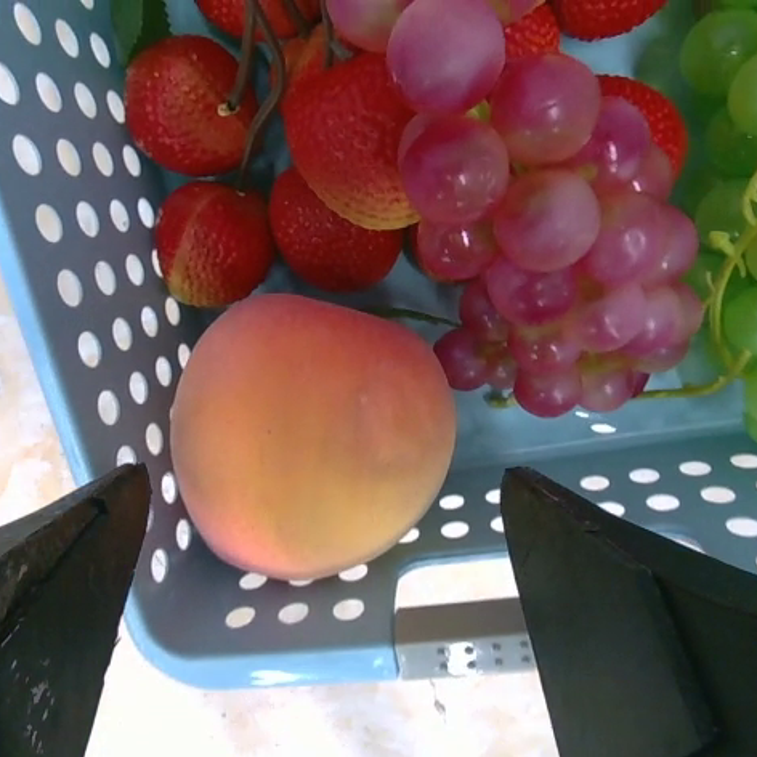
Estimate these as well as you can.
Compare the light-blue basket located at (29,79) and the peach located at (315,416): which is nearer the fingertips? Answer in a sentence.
Between the peach located at (315,416) and the light-blue basket, the end-of-arm tool is nearest to the peach.
